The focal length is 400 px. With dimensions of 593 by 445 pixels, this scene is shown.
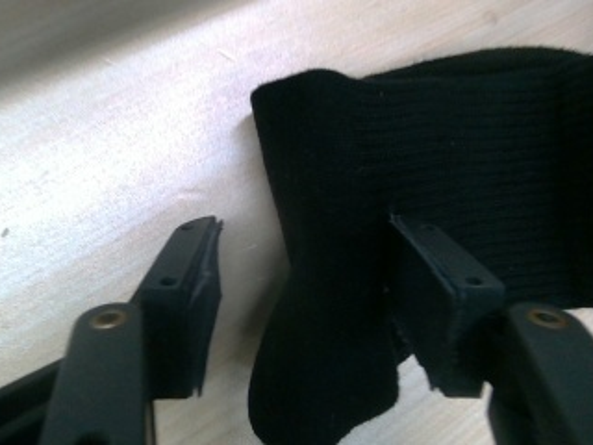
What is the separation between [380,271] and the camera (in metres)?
0.097

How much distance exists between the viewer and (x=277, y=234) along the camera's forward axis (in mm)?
123

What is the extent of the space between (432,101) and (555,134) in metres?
0.034

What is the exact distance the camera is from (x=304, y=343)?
9.0cm

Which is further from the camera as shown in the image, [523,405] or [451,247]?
[451,247]

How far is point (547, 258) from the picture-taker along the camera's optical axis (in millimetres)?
112

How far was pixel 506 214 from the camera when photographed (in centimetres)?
11.0

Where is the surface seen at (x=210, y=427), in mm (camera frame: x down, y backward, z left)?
(59, -114, 25)

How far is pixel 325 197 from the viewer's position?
94 millimetres

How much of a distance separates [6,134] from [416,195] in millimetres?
108

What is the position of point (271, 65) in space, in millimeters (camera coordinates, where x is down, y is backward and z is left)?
(-49, -125, 8)

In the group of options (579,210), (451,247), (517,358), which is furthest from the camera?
(579,210)

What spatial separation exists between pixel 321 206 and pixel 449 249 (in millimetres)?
29

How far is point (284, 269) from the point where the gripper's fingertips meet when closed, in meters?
0.013

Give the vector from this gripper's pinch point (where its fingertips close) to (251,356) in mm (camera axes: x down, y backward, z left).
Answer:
(33, -5, 14)

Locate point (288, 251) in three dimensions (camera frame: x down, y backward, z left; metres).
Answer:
(0.008, -0.114, 0.003)

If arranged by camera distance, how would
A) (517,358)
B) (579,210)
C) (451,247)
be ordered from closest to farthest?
(517,358), (451,247), (579,210)

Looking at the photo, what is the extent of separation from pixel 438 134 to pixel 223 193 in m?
0.061

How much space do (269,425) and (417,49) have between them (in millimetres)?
127

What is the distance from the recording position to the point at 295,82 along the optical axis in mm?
92

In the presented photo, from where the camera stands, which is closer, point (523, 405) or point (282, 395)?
point (523, 405)

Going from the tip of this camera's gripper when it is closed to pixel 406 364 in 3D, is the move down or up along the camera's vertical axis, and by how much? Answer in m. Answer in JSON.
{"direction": "down", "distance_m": 0.039}

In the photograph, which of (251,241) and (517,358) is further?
(251,241)

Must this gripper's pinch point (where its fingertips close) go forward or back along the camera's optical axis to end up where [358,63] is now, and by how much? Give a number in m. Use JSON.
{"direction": "forward", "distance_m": 0.020}

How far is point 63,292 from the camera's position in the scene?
0.103 metres

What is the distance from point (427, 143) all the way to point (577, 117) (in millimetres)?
37

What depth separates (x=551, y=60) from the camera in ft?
0.365
